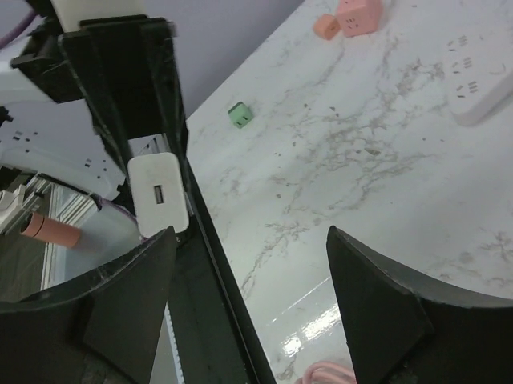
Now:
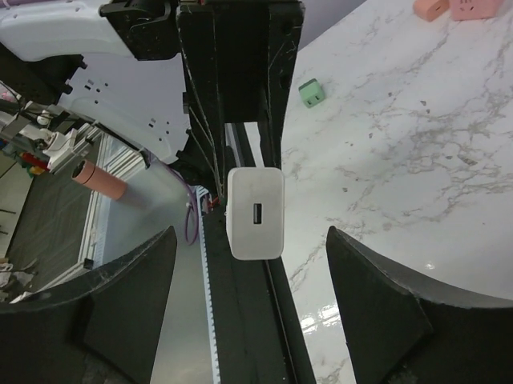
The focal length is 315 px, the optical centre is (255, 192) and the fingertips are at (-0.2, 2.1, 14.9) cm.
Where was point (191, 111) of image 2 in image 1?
[99, 129]
